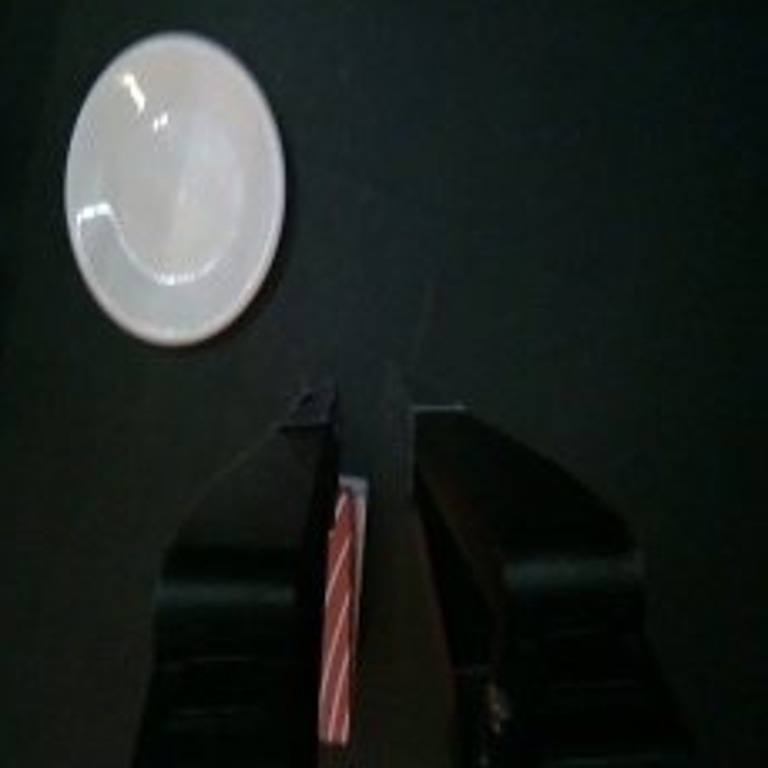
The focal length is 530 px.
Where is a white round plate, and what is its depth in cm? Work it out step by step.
Pixel: (176, 182)
Edges: (68, 189), (283, 189)
Size in pixels = 283 - 68 = 215 px
Physical size: about 9.7 cm
Depth = focal length * physical size / size in pixels = 530 * 9.7 / 215 = 23.9 cm
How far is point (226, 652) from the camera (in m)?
0.071
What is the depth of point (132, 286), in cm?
22.9
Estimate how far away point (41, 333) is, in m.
0.245
